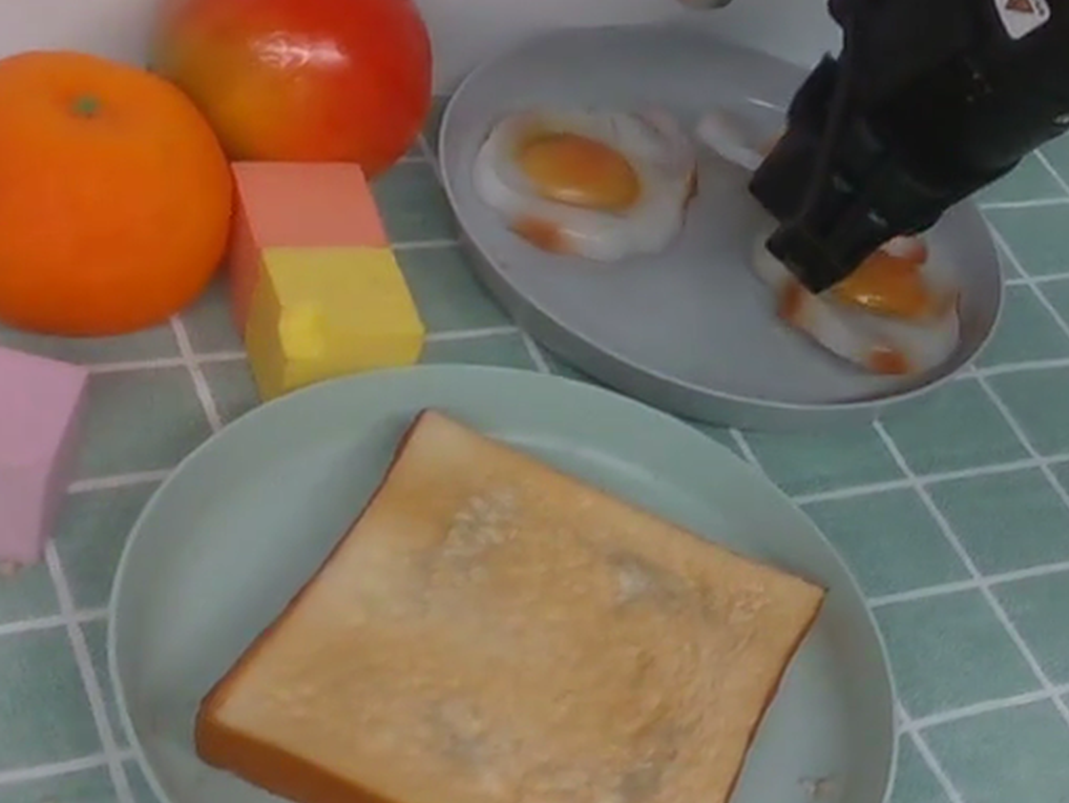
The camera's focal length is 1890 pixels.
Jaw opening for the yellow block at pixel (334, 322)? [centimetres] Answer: 4 cm
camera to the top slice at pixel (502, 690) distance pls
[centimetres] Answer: 43 cm
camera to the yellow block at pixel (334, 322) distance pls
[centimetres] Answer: 48 cm
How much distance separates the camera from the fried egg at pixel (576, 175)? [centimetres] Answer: 60 cm
